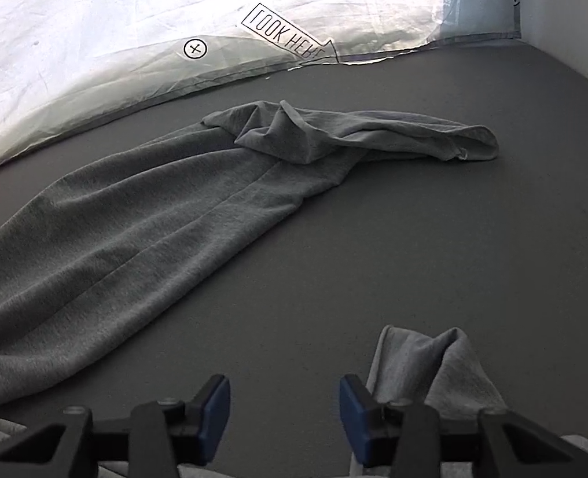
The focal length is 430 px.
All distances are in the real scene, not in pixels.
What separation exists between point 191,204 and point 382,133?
0.17 meters

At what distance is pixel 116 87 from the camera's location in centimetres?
50.3

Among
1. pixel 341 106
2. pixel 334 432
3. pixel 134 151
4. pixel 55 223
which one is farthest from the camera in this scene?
pixel 341 106

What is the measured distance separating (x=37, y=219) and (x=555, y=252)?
1.432 feet

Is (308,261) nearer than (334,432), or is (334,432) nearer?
(334,432)

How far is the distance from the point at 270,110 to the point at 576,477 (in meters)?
0.41

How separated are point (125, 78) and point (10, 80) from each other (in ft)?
0.50

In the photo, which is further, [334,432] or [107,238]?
[107,238]

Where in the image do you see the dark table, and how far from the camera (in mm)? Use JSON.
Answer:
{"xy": [482, 280], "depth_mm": 281}

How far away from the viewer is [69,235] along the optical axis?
0.35 m

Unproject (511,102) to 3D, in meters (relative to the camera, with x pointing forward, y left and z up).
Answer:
(0.454, -0.257, 0.167)

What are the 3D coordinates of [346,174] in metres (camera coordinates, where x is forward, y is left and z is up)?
(0.372, -0.046, 0.056)

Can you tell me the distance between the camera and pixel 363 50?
550mm

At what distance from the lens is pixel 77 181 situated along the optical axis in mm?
375

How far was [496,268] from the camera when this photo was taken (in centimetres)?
28.6

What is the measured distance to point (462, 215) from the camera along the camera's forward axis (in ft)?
1.07

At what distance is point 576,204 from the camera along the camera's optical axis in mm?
327

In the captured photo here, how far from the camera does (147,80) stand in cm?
51.1

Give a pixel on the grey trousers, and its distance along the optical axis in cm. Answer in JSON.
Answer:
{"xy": [140, 217], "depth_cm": 36.0}
